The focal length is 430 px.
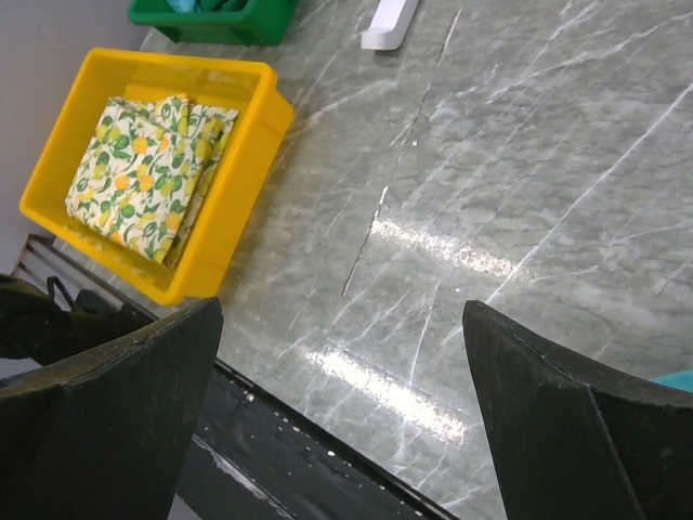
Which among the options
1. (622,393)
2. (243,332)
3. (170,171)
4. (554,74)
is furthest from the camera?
(170,171)

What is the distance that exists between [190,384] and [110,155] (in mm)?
530

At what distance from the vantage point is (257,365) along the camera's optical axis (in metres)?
0.398

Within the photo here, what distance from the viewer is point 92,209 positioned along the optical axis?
1.786ft

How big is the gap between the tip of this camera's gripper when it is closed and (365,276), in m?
0.218

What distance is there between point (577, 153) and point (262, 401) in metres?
0.331

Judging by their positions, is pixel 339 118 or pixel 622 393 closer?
pixel 622 393

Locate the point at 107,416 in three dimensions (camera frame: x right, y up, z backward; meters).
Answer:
(-0.049, -0.031, -0.083)

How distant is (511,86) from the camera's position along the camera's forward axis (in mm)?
345

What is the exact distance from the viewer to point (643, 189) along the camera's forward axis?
0.282 meters

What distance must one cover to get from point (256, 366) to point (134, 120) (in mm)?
363

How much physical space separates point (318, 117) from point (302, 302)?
0.191 m

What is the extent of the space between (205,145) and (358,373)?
0.310m

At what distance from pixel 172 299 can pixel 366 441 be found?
0.212m

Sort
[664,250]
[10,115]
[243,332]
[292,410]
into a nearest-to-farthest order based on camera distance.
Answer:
[664,250], [292,410], [243,332], [10,115]

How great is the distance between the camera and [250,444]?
14.83 inches

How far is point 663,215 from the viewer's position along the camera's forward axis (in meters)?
0.274

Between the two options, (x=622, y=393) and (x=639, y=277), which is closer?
(x=622, y=393)

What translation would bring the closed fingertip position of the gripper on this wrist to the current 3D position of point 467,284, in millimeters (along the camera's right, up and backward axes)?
(91, -2, -174)

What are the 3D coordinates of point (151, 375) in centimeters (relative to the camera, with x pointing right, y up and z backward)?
(-4.8, -2.8, -10.0)

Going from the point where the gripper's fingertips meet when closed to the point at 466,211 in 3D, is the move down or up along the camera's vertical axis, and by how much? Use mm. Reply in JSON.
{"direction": "up", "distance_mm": 55}

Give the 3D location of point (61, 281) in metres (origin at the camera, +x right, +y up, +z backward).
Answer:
(-0.411, -0.033, -0.588)

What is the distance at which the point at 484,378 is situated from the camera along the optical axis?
12.6 centimetres

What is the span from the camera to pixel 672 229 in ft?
0.883

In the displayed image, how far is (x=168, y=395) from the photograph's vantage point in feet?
0.358

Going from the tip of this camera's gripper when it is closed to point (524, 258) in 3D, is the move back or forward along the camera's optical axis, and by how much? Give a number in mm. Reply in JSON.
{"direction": "forward", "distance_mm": 159}

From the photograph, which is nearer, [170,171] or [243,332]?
[243,332]
